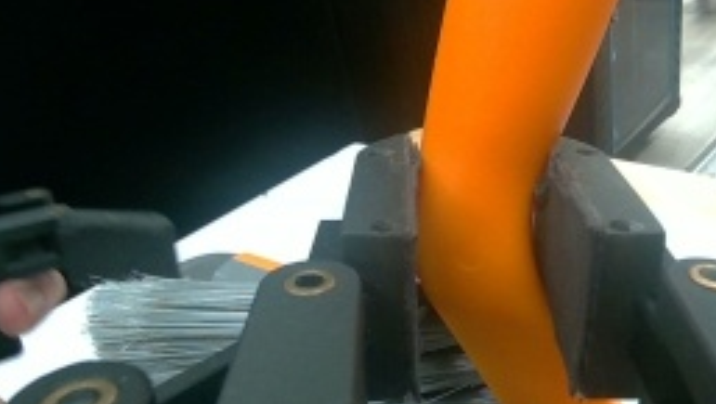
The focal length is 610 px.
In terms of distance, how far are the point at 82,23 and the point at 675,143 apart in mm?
1742

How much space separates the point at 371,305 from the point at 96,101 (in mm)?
1164

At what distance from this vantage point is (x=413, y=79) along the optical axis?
152.9 centimetres

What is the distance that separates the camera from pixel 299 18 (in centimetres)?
142.4

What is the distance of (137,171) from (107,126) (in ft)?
0.34

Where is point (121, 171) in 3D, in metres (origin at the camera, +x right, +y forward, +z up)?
(-0.436, 1.189, 0.058)

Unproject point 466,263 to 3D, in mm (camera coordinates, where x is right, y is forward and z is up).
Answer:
(17, 93, -10)

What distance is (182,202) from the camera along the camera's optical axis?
1.29m

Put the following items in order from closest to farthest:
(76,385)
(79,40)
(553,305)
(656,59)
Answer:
(76,385) < (553,305) < (79,40) < (656,59)

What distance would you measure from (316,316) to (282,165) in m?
1.42

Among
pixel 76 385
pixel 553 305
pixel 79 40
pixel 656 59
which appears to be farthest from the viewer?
pixel 656 59

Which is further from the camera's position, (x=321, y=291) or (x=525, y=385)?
(x=525, y=385)

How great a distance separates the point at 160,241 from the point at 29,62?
38.80 inches

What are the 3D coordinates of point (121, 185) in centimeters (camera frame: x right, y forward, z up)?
(-43.8, 119.4, 3.2)

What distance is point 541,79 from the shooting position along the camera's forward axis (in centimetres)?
8.2

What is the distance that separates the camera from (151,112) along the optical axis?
1.21 metres

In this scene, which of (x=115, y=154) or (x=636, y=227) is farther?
(x=115, y=154)

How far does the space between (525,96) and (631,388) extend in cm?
4.3

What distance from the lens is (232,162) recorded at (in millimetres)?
1368

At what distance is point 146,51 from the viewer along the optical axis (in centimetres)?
117.8

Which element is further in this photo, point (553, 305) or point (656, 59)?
point (656, 59)

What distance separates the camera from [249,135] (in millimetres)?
1387

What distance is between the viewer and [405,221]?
0.08 m
